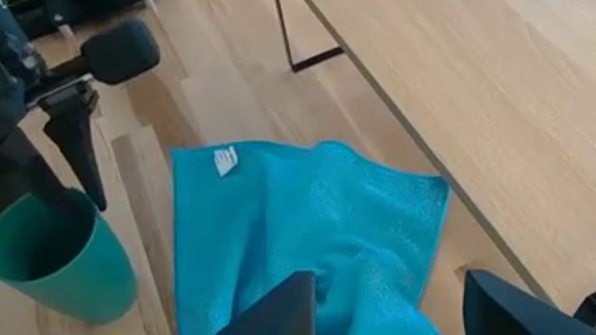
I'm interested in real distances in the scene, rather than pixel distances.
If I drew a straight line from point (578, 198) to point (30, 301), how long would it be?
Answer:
Around 43.8 centimetres, point to point.
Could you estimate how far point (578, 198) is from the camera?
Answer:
Its depth is about 27.8 centimetres.
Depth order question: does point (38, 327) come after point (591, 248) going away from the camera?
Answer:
Yes
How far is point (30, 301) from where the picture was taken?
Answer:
About 47.3 centimetres from the camera.
